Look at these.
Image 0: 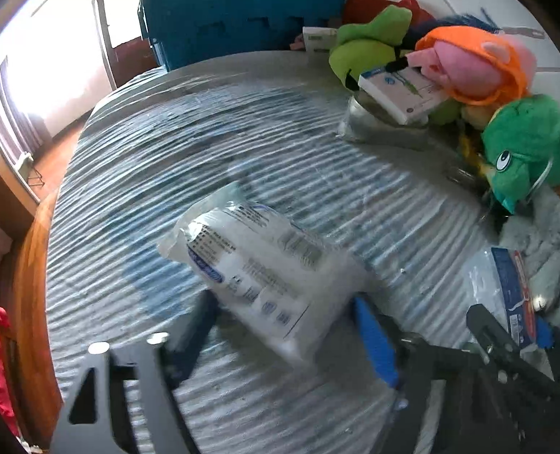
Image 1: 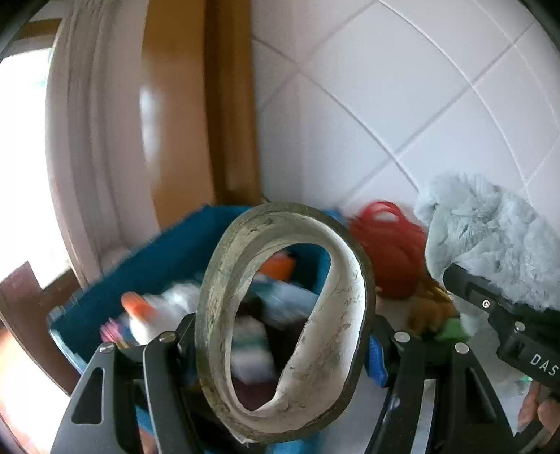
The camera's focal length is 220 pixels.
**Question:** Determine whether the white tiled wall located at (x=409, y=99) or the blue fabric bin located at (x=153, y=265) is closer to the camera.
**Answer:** The blue fabric bin

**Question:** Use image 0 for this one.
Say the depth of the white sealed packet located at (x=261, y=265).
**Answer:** 103 mm

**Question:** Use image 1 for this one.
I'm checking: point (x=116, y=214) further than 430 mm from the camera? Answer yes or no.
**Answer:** Yes

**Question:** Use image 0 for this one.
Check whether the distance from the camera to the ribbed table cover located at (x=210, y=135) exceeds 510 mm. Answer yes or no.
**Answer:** No

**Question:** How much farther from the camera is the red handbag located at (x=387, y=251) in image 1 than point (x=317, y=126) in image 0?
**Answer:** 353 mm

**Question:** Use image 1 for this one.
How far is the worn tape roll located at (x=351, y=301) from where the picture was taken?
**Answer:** 81 mm

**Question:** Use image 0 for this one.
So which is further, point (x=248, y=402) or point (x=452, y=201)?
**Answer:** Point (x=452, y=201)

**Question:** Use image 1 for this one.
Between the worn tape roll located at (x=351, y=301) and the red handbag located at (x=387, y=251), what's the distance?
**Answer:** 568 mm

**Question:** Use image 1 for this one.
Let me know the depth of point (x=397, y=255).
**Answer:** 567 mm

